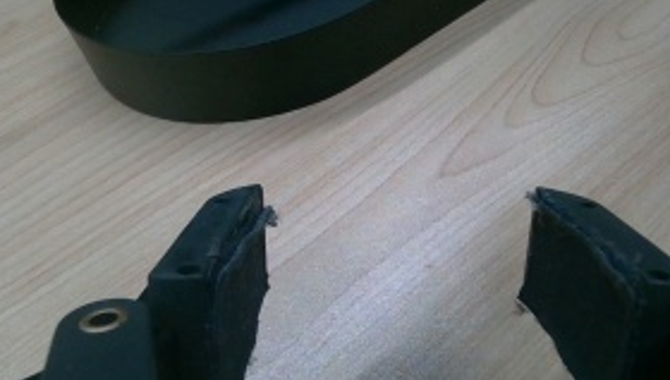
[request] Is pixel [635, 5] further away from the camera than pixel [192, 77]? Reply YES or NO.
[reply] YES.
[request] is the camera less than 4.2 inches away from pixel [223, 156]
Reply YES or NO.
[reply] NO.
[request] is pixel [238, 206] behind pixel [159, 111] depth-wise
Reply YES or NO.
[reply] NO.
